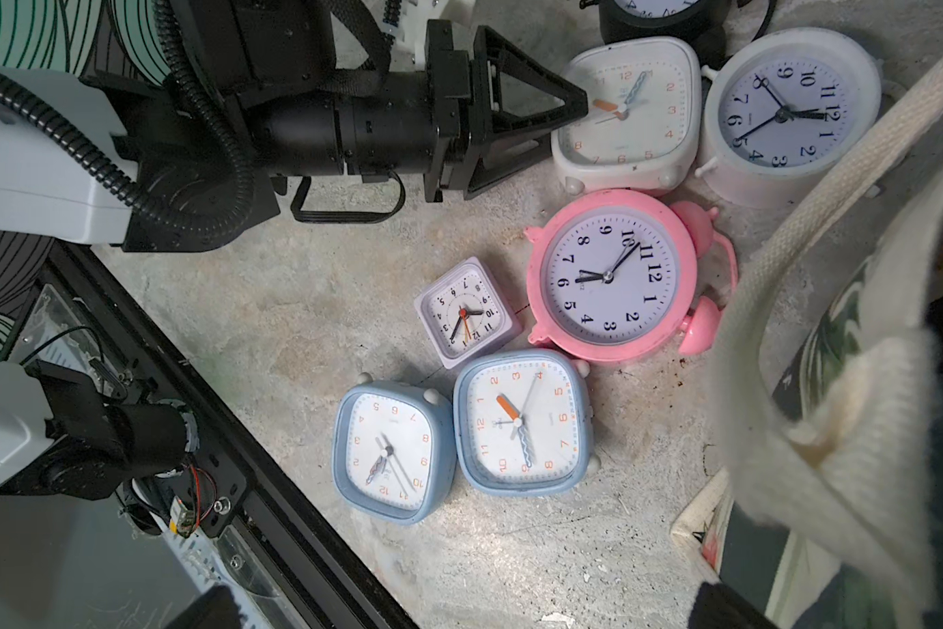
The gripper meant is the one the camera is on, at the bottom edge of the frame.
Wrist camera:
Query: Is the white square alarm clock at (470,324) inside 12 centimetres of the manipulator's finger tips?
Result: No
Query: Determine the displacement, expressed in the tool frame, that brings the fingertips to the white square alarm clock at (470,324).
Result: Right 0.8 centimetres; down 5.3 centimetres; forward 26.1 centimetres
